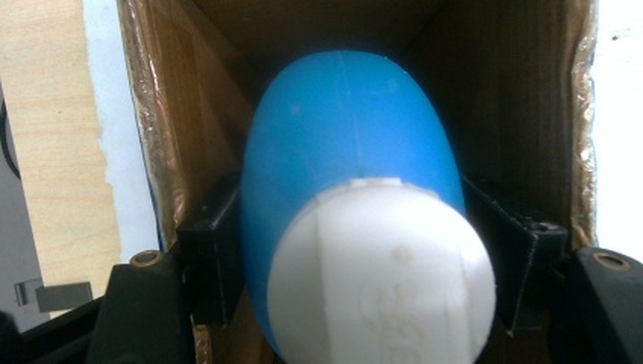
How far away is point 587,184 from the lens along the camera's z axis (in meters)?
0.077

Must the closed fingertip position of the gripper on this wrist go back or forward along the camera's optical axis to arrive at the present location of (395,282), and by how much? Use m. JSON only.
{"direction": "back", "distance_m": 0.058}

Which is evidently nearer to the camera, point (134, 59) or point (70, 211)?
point (134, 59)

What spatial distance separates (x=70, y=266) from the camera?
267 millimetres

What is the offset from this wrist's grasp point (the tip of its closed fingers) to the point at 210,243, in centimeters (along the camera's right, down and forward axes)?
(-3.3, 0.5, -4.5)

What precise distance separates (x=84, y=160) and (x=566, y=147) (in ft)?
0.998

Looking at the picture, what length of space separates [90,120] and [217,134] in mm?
202

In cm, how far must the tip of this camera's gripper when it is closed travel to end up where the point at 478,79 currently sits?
6.4

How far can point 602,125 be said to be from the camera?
23.1 centimetres

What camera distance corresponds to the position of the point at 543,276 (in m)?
0.068

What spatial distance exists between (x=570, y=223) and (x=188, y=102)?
0.098 metres

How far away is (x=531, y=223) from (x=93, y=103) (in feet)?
0.966

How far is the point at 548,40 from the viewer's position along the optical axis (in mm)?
80

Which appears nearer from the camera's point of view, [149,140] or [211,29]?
[149,140]

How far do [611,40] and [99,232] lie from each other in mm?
406

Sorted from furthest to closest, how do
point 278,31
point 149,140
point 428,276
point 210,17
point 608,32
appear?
point 608,32 > point 278,31 > point 210,17 > point 149,140 > point 428,276

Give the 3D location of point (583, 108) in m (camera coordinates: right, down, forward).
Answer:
(0.059, -0.017, 0.074)

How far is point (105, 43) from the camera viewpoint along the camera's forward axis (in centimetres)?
24.0

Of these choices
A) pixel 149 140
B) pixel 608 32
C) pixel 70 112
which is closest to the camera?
pixel 149 140

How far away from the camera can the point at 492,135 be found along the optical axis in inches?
4.37

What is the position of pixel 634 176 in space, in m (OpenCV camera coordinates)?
(0.224, -0.004, 0.234)

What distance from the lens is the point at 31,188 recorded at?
26.3 cm

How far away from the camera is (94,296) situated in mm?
268

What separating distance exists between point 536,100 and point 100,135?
283 mm

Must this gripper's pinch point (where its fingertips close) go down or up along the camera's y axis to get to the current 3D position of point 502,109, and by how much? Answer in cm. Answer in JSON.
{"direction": "up", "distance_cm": 3.0}

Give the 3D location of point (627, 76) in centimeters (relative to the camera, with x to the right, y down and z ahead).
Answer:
(21.3, -7.4, 22.8)

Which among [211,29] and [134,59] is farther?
[211,29]
